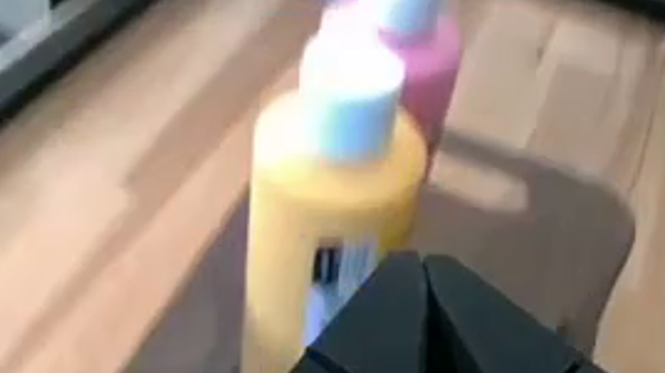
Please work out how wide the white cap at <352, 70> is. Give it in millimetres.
It measures about 26 mm.
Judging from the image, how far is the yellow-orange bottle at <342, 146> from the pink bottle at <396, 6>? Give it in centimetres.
I'd say 6.3 cm.
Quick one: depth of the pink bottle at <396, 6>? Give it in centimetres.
25.2 cm, roughly.
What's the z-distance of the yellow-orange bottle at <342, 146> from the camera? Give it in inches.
8.3 in, roughly.
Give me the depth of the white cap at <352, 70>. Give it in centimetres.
About 20.6 cm from the camera.
